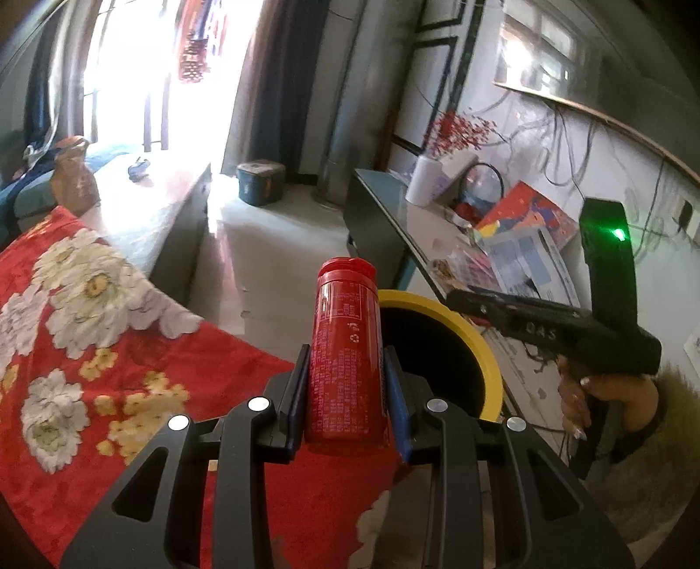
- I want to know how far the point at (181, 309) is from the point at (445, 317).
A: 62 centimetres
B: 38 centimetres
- B
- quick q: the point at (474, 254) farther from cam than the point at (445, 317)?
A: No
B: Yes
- B
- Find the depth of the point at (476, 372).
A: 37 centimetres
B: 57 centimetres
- A
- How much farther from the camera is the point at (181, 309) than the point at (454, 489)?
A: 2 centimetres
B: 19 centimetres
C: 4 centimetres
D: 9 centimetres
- B
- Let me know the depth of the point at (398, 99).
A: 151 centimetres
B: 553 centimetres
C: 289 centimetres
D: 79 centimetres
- A
